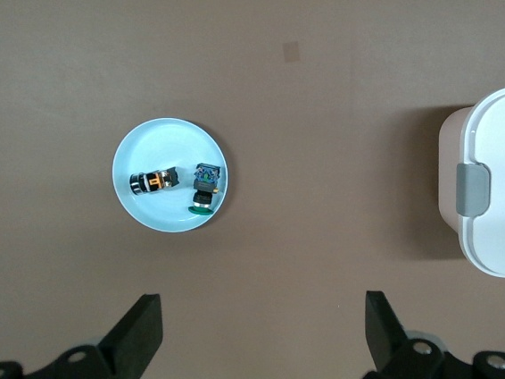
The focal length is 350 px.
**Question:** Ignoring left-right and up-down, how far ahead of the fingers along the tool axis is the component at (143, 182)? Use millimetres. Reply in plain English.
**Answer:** The remaining forward travel before the fingers are even with the component at (143, 182) is 369 mm.

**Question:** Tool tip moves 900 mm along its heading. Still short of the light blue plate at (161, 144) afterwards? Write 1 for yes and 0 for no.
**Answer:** 0

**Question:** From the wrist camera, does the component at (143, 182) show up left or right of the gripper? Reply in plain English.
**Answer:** To grasp the component at (143, 182), the jaws have to slide left.

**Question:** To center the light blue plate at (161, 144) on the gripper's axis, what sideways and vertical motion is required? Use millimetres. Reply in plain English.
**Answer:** Aligning the claw with the light blue plate at (161, 144) in the end effector's frame takes 194 mm left and 66 mm up.

